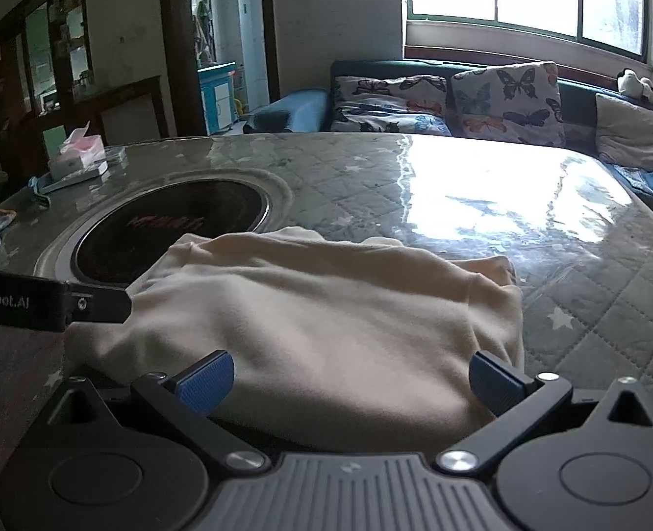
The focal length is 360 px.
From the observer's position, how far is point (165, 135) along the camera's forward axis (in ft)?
8.14

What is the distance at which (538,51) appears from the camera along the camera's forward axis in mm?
2027

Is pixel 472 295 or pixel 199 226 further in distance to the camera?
pixel 199 226

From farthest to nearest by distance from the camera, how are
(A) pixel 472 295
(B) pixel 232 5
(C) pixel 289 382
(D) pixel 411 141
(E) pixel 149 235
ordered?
1. (B) pixel 232 5
2. (D) pixel 411 141
3. (E) pixel 149 235
4. (A) pixel 472 295
5. (C) pixel 289 382

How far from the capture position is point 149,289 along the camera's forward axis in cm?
23.4

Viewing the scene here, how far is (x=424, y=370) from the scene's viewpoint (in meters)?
0.17

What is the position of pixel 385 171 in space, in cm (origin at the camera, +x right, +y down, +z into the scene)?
(7.4, -12.1, 45.6)

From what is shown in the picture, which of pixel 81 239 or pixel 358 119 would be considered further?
pixel 358 119

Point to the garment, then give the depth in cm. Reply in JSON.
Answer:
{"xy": [322, 314], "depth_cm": 21.5}

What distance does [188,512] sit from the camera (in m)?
0.04

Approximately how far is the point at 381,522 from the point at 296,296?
190mm

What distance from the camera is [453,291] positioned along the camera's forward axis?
0.711ft

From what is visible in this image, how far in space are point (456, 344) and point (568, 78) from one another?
2658 mm

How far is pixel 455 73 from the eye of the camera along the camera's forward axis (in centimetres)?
173.9

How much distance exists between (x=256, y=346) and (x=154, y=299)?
9.1 centimetres

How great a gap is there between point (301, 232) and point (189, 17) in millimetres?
2763

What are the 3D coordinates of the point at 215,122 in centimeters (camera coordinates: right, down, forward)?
(-110.2, -139.5, 328.7)

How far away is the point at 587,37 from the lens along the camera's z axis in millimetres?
1893
